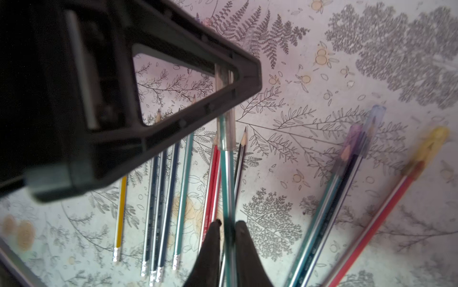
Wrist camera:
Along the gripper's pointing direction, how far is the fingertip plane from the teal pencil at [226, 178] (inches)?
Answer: 0.4 in
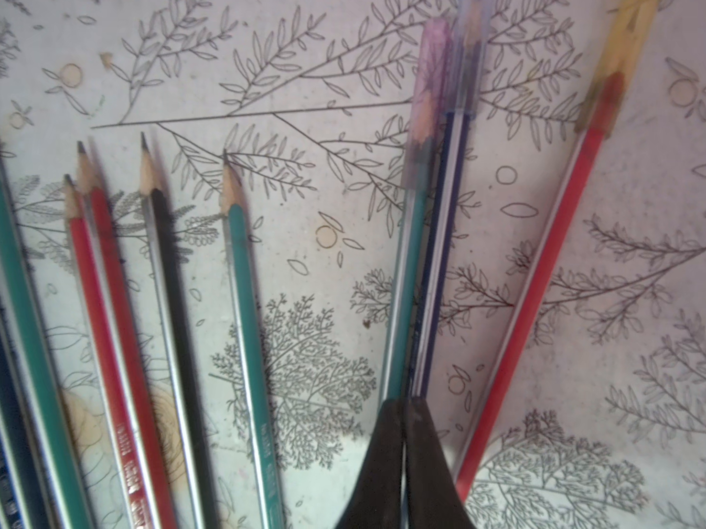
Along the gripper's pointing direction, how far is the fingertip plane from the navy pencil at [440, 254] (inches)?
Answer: 1.0 in
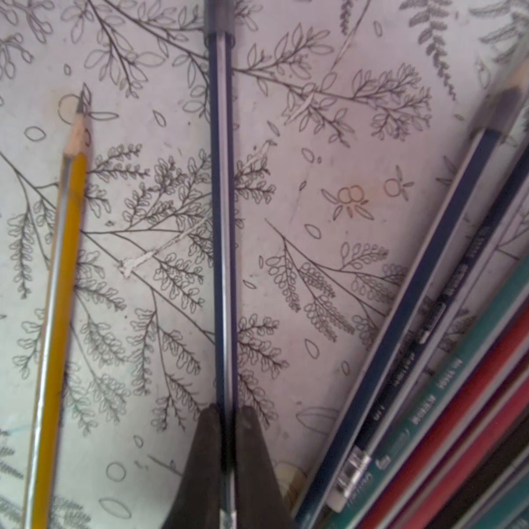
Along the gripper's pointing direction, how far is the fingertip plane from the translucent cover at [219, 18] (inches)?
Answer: 2.1 in
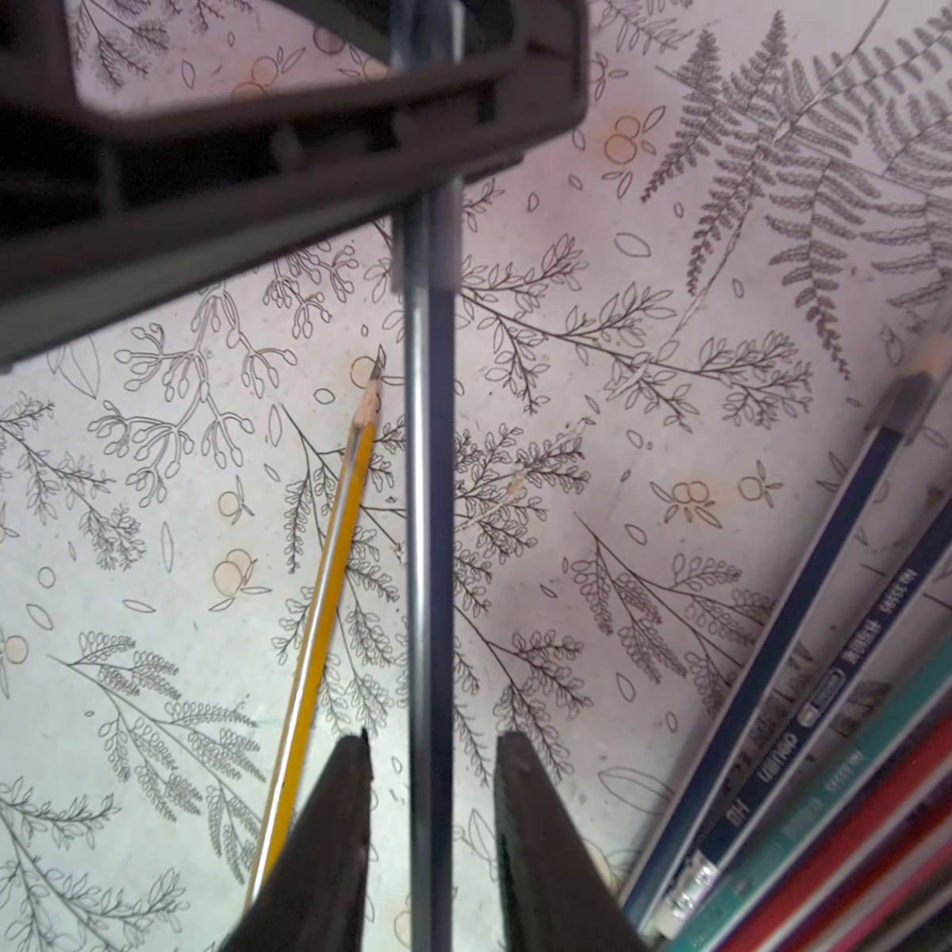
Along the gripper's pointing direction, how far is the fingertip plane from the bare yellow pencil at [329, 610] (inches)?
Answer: 2.1 in
